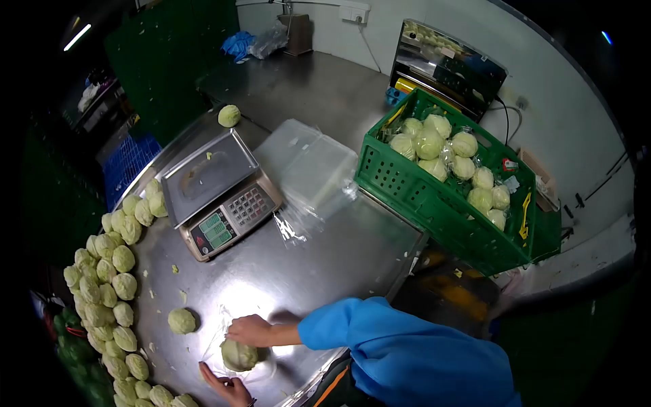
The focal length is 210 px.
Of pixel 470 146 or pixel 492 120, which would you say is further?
pixel 492 120

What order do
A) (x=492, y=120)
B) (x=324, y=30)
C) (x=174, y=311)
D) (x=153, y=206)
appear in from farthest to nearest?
(x=324, y=30)
(x=492, y=120)
(x=153, y=206)
(x=174, y=311)

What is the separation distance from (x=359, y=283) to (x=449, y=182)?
1.711ft

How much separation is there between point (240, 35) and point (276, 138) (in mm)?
1385

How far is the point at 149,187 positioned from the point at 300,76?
1.24 m

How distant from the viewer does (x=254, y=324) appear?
35.7cm

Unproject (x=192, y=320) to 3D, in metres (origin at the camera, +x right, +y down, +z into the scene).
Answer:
(-0.425, 0.362, 0.437)

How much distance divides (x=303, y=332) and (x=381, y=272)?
0.32 meters

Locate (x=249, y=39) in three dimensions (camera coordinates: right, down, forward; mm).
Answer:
(-727, -1379, 1290)

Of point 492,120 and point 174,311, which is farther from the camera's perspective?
point 492,120

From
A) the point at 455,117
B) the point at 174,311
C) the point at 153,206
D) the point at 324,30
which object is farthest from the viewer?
the point at 324,30

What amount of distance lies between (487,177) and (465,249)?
1.072 ft

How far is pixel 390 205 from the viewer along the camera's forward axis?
0.66 meters

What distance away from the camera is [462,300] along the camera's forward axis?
1270mm

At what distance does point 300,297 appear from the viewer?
0.54m

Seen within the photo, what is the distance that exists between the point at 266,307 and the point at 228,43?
189.5 centimetres

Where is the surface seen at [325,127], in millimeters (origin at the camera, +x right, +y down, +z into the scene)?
(-64, -510, 1422)

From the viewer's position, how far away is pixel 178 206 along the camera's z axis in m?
0.53

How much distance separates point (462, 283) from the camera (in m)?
1.32

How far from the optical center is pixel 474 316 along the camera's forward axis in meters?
1.23

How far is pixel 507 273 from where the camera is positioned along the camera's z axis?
3.828 feet

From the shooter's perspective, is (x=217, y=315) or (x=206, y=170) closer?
(x=217, y=315)

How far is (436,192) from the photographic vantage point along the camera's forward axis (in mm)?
498
